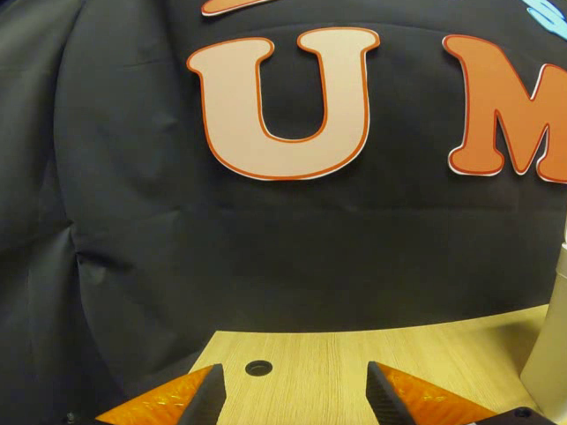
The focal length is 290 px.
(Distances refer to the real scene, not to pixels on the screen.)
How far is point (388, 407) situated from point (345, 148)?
1.432 feet

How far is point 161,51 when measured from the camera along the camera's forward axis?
0.438 meters

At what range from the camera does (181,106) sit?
19.07 inches

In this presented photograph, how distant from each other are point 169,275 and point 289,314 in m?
0.270

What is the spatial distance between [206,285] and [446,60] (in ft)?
2.259

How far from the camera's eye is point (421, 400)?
78 mm

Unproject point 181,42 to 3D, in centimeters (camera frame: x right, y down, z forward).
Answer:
(-19.6, -38.0, 42.8)

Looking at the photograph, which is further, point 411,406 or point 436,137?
point 436,137

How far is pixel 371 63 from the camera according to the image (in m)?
0.406

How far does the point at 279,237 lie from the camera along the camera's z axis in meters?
0.516

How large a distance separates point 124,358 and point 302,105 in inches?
24.88

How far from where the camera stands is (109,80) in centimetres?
42.4

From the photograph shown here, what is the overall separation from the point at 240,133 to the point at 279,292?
0.356m

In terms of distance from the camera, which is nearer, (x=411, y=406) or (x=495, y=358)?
(x=411, y=406)

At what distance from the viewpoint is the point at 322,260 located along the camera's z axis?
0.525m

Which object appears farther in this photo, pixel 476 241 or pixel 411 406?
pixel 476 241

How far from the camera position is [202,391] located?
0.318 ft

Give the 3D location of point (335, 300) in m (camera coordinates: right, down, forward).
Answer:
(0.108, 0.206, 0.552)

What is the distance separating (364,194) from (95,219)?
488 mm

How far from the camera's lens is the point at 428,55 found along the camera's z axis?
385mm

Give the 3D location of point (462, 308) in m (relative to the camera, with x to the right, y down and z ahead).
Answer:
(0.427, 0.245, 0.536)
